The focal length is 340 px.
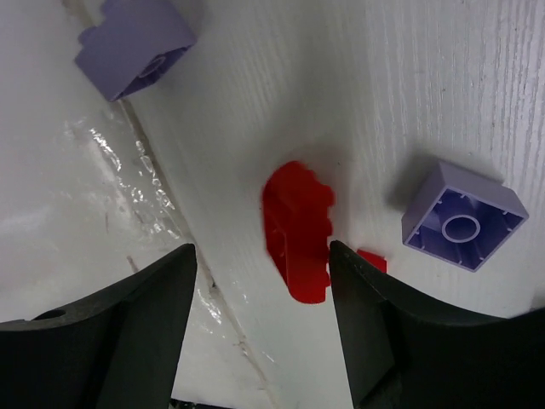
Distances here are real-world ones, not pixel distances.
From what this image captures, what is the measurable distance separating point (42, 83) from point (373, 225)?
0.583 ft

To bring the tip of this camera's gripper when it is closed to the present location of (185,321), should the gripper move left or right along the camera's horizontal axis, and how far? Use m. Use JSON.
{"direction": "left", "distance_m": 0.029}

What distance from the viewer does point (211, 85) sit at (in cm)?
14.6

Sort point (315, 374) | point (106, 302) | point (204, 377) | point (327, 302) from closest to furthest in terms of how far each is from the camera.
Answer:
point (106, 302), point (327, 302), point (315, 374), point (204, 377)

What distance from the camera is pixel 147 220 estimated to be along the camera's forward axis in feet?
0.654

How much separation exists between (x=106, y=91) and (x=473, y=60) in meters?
0.133

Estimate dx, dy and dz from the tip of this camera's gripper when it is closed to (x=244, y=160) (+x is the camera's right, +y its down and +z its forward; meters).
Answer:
(-0.009, -0.042, 0.014)

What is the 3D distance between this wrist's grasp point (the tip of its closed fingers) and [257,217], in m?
0.034

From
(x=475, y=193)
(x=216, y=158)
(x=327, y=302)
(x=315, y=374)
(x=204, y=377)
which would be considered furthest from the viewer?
(x=204, y=377)

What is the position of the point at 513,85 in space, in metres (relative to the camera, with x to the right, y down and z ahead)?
(0.084, -0.042, 0.117)

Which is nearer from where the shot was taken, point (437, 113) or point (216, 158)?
point (437, 113)

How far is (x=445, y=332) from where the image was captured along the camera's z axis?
0.048 meters

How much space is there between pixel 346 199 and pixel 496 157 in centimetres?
6.3

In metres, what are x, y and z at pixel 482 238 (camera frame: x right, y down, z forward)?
(0.082, 0.012, 0.132)

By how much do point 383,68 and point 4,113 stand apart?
0.642 feet

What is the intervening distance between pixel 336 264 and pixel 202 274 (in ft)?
0.379

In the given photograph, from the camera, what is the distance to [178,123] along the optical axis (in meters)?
0.162

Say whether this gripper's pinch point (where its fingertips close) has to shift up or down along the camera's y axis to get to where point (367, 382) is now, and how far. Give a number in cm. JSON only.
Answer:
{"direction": "down", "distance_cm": 2.7}

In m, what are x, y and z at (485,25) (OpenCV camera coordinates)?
(0.070, -0.060, 0.109)

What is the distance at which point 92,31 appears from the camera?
11.7 centimetres

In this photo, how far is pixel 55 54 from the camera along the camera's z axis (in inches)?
6.06

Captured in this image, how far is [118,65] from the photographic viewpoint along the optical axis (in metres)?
0.119

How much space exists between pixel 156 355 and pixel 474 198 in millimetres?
118

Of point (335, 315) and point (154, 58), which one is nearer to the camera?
point (154, 58)

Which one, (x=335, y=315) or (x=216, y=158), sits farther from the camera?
(x=335, y=315)

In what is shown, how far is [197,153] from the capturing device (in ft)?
0.552

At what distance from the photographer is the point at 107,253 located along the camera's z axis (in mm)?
227
